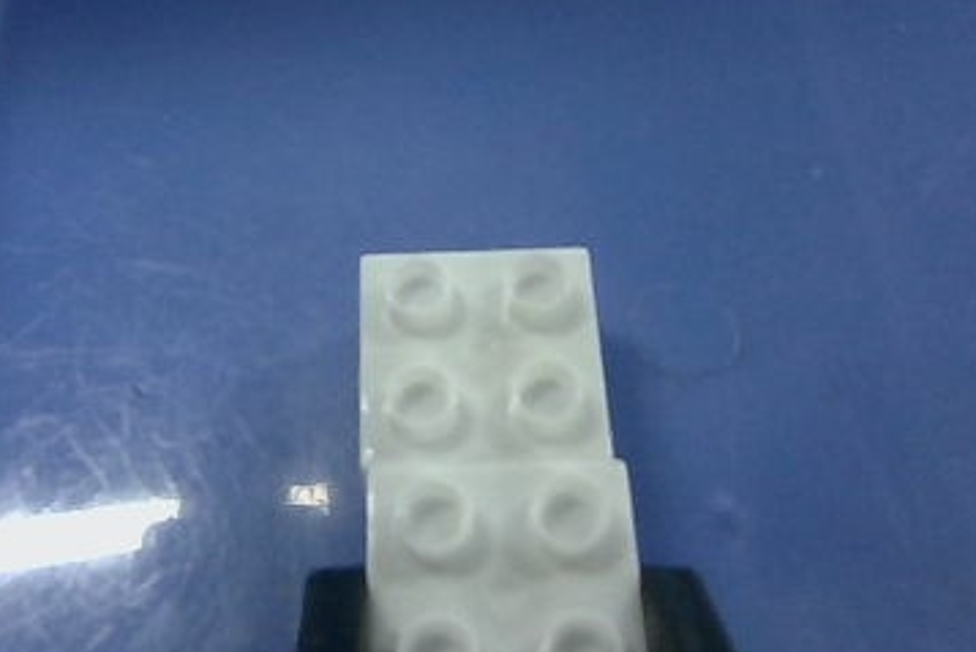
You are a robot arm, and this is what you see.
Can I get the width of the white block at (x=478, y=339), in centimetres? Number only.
3.2
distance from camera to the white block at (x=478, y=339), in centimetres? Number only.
17.0
